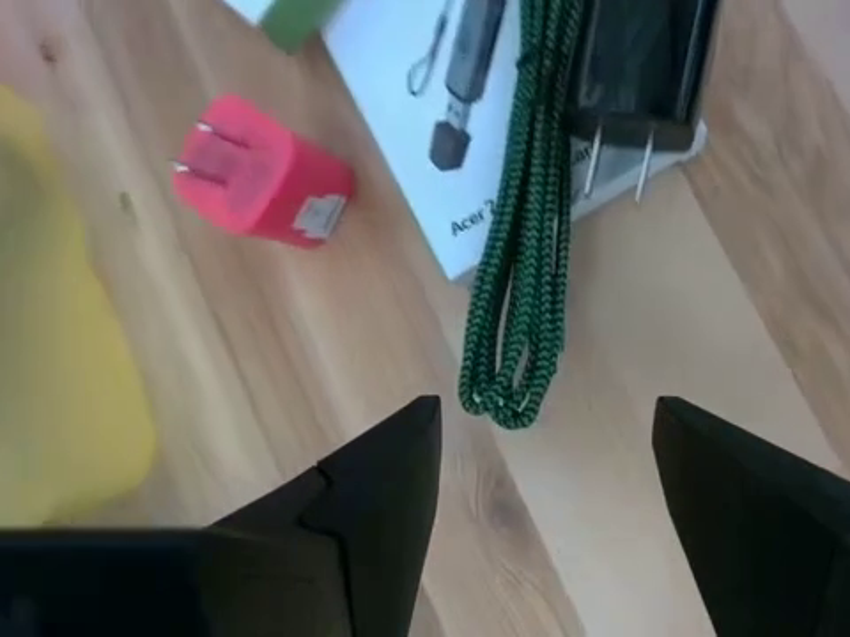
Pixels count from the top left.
<question>how wide the small pink charger plug at (266,184) is (millimeters)? No need to be exact. Write numbers in words.</question>
<answer>thirty-three millimetres</answer>
<question>Which sits in front relative to the camera, the black charger plug at (647,41) or the translucent yellow plastic bin at (32,370)?</question>
<answer>the black charger plug</answer>
